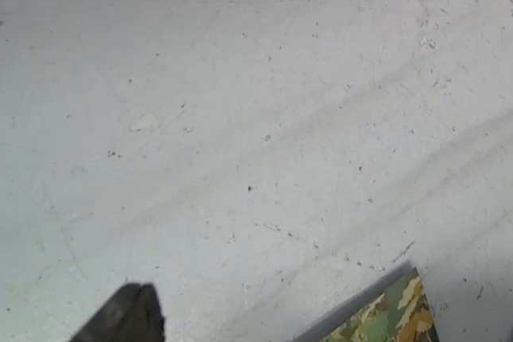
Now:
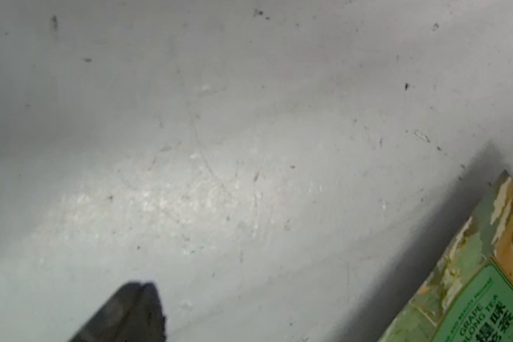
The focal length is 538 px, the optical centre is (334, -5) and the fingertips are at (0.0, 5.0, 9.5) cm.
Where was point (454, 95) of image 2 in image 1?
[296, 189]
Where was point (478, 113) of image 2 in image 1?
[322, 200]
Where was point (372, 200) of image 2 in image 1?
[234, 286]
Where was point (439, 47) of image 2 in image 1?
[274, 153]
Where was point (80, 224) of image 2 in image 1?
out of view
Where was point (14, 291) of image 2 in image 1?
out of view
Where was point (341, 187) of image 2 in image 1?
[203, 278]
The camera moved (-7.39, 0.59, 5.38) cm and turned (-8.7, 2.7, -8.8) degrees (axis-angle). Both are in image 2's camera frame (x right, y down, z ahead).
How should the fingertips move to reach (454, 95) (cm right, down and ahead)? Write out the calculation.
Match in image 1: (296, 189)
Lens distortion: small
Corrected for the turn = (296, 189) rotated by (8.7, -2.7, 8.8) degrees = (250, 92)
Parallax in x = 250 - 454 = -204 px
Pixels from centre = 250 - 334 = -84 px
Depth = (focal length * move right - pixels from centre * move ahead) / parallax = (538 * (-7.39) - (-84) * 5.38) / (-204) = (-3975.82 - (-451.92)) / (-204) = -3523.9 / (-204) = 17.3 cm
Right of the camera ~ 3.8 cm
Down from the camera ~ 3.0 cm
From the fingertips = (right, down, depth) - fingertips = (3.8, 3.0, 17.3) - (0.0, 5.0, 9.5) = (3.8, -2.0, 7.8) cm
Between the fingers? no
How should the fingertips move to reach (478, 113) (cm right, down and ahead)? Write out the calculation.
Match in image 1: (322, 200)
Lens distortion: small
Corrected for the turn = (322, 200) rotated by (8.7, -2.7, 8.8) degrees = (274, 106)
Parallax in x = 274 - 478 = -204 px
Pixels from centre = 274 - 334 = -60 px
Depth = (focal length * move right - pixels from centre * move ahead) / parallax = (538 * (-7.39) - (-60) * 5.38) / (-204) = (-3975.82 - (-322.8)) / (-204) = -3653.02 / (-204) = 17.9 cm
Right of the camera ~ 4.8 cm
Down from the camera ~ 3.7 cm
From the fingertips = (right, down, depth) - fingertips = (4.8, 3.7, 17.9) - (0.0, 5.0, 9.5) = (4.8, -1.3, 8.4) cm
Between the fingers? no
